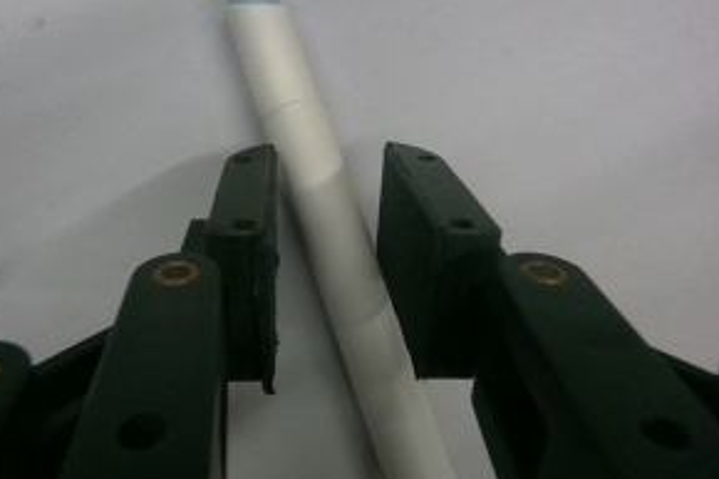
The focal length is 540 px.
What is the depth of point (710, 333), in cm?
11.8
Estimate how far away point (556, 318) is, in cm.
6.5
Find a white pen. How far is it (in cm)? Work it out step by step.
Position in the image: (291, 112)
Edges: (310, 258), (369, 238)
Size in the image = sqrt((369 - 310)^2 + (258 - 238)^2) = 62 px
Physical size: about 1.2 cm
Distance from the camera = focal length * physical size / size in the image = 540 * 1.2 / 62 = 10.5 cm
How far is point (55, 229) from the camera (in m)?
0.105
